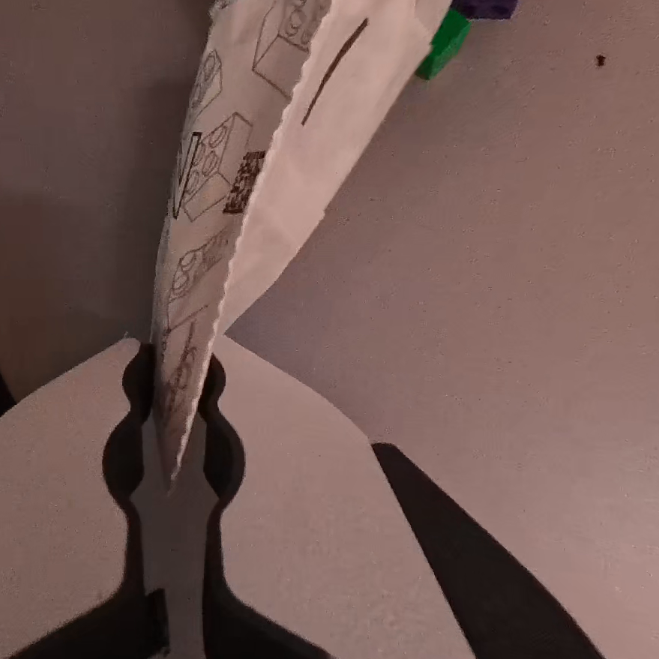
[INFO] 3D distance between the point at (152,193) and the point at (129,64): 1.7 inches
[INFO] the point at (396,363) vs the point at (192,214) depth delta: 2.8 inches
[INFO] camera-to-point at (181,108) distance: 7.4 inches
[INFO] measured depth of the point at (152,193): 7.3 inches
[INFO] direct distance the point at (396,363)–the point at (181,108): 4.0 inches
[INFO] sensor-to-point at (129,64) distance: 7.5 inches
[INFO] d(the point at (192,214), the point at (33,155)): 4.3 inches
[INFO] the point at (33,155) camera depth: 7.3 inches
